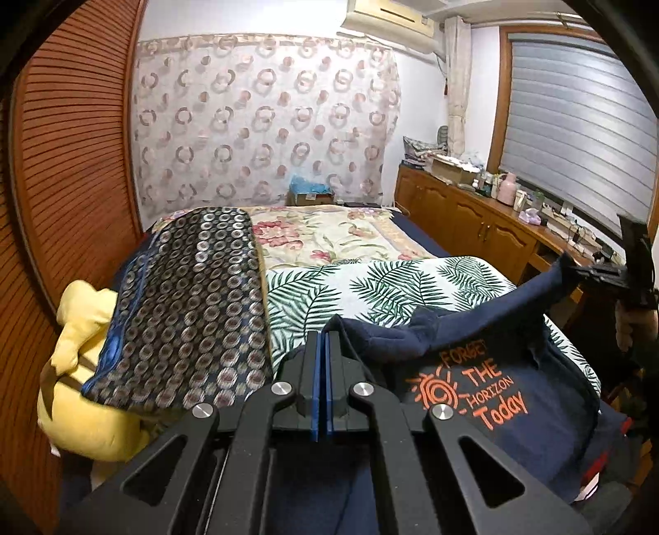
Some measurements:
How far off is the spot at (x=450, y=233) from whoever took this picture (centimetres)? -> Estimated at 164.7cm.
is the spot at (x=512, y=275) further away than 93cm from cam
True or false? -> True
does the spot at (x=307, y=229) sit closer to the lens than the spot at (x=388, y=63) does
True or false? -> True
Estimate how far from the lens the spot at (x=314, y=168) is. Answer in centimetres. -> The depth is 190.5cm.
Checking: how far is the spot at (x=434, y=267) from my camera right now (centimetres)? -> 49.0cm.
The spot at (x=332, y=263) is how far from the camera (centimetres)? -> Estimated at 95.0cm.
